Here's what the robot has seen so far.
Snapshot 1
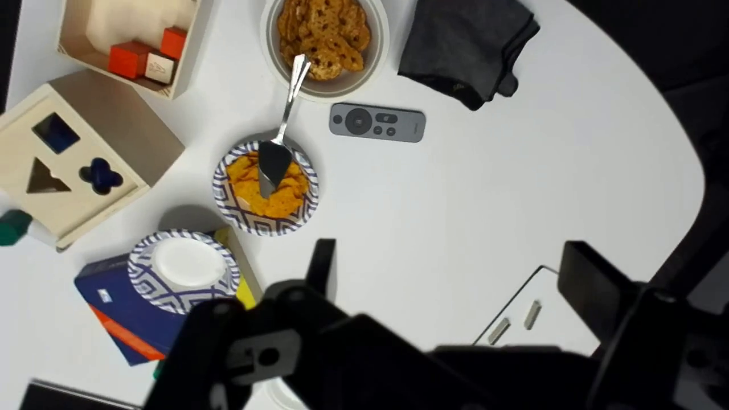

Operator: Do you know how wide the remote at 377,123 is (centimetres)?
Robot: 4.6
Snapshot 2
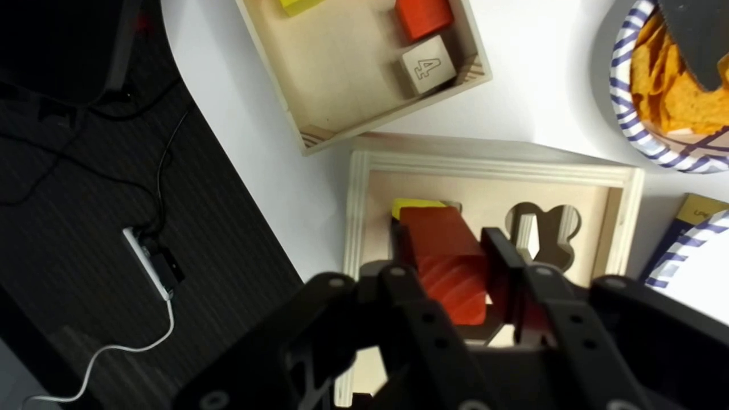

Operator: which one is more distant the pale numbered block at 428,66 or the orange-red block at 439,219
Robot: pale numbered block
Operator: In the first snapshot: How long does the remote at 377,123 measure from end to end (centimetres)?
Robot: 14.0
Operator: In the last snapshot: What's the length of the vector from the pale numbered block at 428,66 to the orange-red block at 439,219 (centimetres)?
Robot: 14.5
